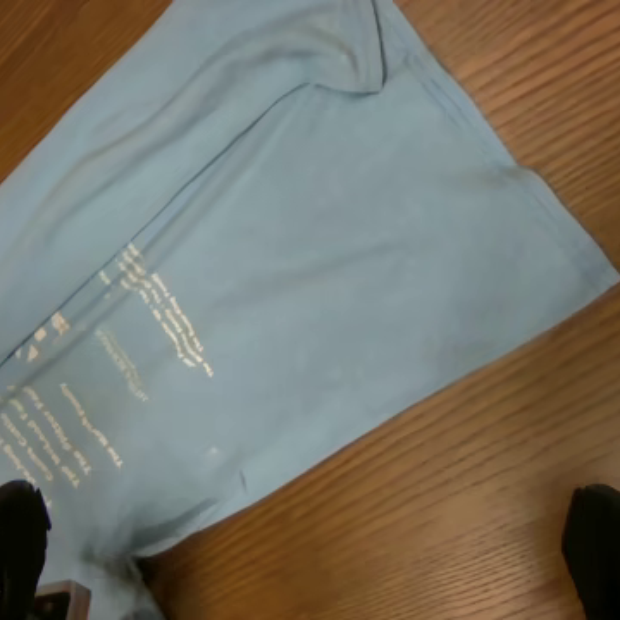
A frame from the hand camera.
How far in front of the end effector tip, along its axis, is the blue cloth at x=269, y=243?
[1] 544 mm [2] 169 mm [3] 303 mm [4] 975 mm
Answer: 3
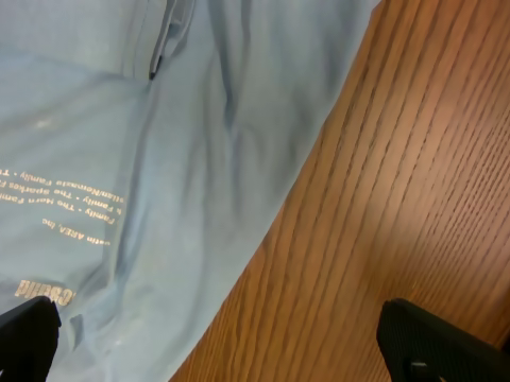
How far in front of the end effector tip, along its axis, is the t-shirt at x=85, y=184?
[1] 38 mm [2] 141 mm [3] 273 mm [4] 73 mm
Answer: 2
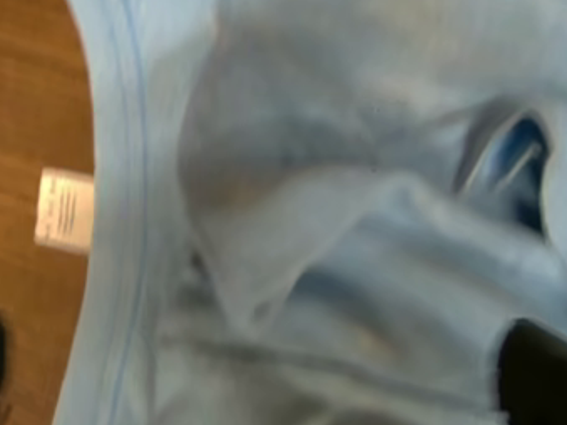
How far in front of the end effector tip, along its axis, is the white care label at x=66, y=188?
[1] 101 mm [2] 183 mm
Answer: 1
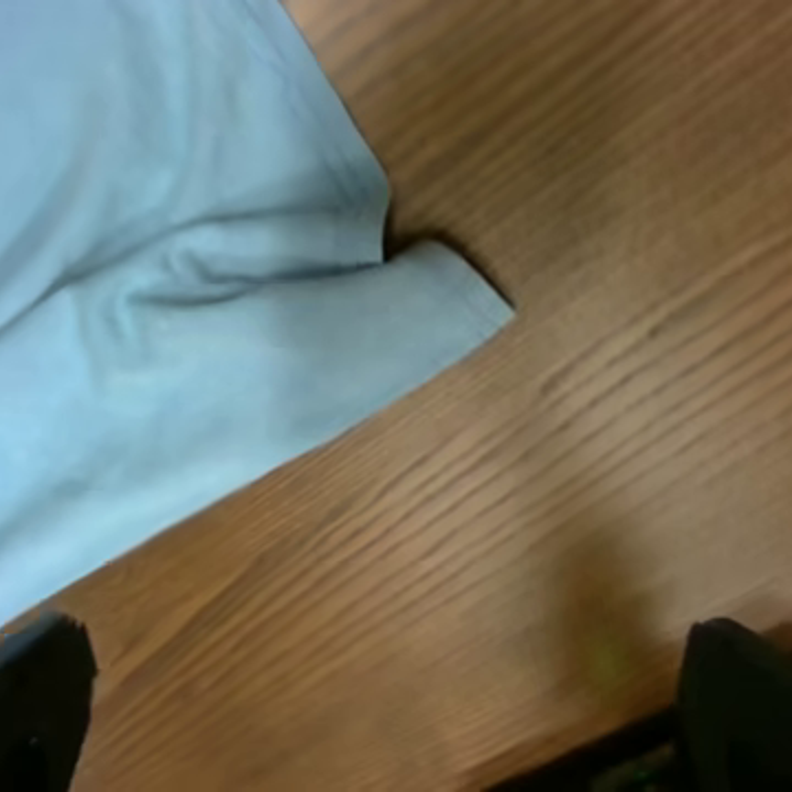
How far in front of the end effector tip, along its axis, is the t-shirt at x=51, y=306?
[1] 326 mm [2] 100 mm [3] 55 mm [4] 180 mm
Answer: 4
